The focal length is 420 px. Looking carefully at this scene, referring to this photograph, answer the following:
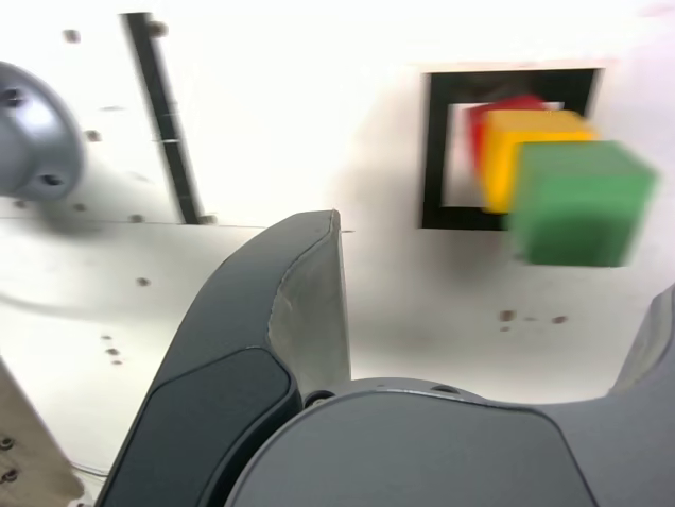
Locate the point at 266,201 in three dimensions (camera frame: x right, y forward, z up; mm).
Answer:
(-53, 312, 39)

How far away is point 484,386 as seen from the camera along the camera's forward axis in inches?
14.89

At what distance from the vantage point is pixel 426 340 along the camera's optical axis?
0.36 meters

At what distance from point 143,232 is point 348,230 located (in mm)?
174

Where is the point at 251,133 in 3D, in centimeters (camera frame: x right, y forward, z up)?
(-6.0, 28.6, 8.3)

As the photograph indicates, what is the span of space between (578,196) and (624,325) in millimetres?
230

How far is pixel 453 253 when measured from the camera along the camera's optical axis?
0.31m

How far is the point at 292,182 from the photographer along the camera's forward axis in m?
0.30

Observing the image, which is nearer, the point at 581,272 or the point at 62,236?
the point at 581,272

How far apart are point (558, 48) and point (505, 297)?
0.578ft

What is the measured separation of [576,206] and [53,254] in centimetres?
41.6

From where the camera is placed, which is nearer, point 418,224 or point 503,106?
point 503,106

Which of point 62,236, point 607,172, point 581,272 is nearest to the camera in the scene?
point 607,172

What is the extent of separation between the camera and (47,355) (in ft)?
1.51

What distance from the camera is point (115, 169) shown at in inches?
12.54

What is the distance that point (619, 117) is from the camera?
245 millimetres

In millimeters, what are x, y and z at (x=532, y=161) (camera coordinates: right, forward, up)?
(78, 165, 37)

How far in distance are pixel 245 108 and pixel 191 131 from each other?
0.04 meters

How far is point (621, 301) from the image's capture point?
0.31 metres

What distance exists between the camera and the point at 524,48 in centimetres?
23.4

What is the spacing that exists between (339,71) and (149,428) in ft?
0.78

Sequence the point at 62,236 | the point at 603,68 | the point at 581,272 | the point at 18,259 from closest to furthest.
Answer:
the point at 603,68 < the point at 581,272 < the point at 62,236 < the point at 18,259

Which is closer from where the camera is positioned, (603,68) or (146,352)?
(603,68)
